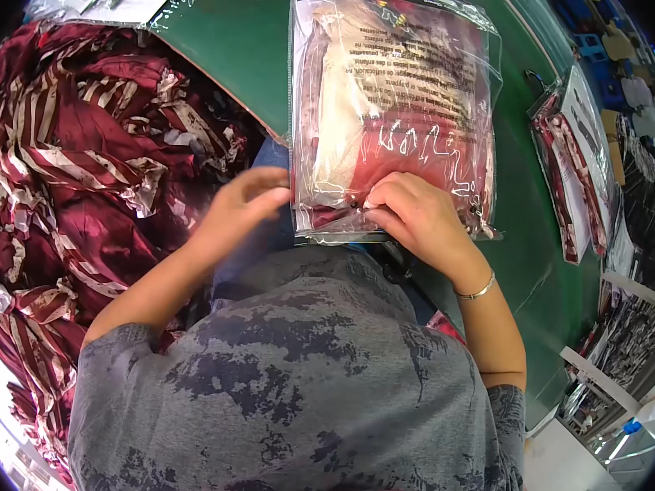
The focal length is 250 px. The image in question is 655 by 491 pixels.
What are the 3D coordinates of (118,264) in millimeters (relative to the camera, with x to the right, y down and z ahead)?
(-405, 34, 362)

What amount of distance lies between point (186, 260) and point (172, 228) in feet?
0.91

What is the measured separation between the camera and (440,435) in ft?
0.45

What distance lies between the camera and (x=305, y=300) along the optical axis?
0.601 feet

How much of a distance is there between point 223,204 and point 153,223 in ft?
0.91

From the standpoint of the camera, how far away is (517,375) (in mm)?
242

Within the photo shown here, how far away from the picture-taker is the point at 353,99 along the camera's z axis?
23.4 centimetres

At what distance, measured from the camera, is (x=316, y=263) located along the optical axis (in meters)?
0.35

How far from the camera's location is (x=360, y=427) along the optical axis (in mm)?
129

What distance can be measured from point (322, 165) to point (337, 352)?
7.65 inches

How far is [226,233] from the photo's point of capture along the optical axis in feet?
0.82

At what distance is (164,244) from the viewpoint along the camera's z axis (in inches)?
18.04

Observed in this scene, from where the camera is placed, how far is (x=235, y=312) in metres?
0.17

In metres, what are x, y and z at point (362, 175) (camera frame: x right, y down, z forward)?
(0.040, -0.079, 0.277)

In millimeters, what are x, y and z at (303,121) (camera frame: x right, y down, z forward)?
(-27, -144, 268)

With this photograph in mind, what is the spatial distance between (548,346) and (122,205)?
4.319ft

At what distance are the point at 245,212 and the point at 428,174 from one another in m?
0.21

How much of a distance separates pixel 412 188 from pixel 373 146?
6.1 centimetres
